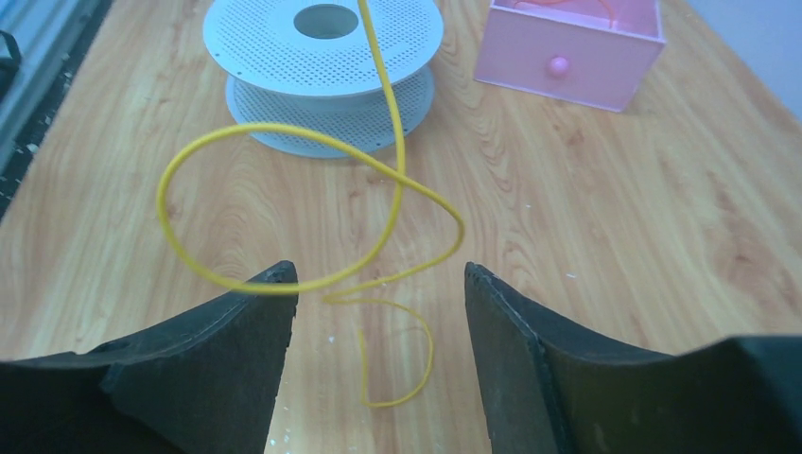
The white spool's position minus the fingertip position, in camera axes x right, y down, z forward, units of inches: what is it?

[-3.1, -6.3, 6.7]

